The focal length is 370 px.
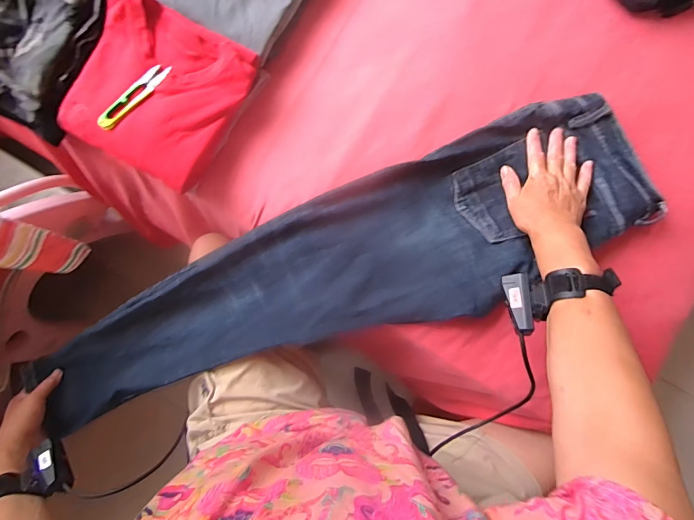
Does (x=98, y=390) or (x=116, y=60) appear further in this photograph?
(x=98, y=390)

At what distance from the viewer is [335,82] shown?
55.2 cm

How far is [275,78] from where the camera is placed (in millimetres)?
541

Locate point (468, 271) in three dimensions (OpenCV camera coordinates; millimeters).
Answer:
(164, 14, 510)

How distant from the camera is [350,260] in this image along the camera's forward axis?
0.526 meters

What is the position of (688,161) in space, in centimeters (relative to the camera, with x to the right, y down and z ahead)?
(49.6, -14.6, 55.9)

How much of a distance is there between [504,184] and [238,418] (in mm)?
511

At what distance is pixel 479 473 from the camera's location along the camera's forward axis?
56.5 cm

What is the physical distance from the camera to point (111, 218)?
90.1cm

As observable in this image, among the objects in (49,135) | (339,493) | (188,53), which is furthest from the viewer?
(49,135)

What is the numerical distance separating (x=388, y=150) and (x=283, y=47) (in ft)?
0.749

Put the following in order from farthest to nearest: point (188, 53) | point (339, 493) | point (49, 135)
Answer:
point (49, 135)
point (188, 53)
point (339, 493)

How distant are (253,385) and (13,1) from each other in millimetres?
654

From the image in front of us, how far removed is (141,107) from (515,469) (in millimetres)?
753

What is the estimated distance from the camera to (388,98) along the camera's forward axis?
0.548 meters

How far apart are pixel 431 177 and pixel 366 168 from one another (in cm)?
9.6

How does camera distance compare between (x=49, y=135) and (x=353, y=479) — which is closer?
(x=353, y=479)

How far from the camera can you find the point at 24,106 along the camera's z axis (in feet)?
1.627

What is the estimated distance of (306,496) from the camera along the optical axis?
11.80 inches

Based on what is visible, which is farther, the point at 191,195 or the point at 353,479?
the point at 191,195

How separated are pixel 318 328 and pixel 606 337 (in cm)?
34.0

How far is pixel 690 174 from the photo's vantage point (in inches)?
21.97

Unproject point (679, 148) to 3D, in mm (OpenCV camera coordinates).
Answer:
(482, -165, 556)
